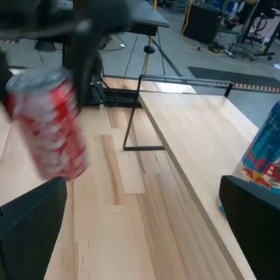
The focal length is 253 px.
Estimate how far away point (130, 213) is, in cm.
43.8
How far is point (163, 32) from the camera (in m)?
4.55
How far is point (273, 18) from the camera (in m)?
4.16
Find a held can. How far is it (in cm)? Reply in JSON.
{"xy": [47, 125], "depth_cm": 23.7}
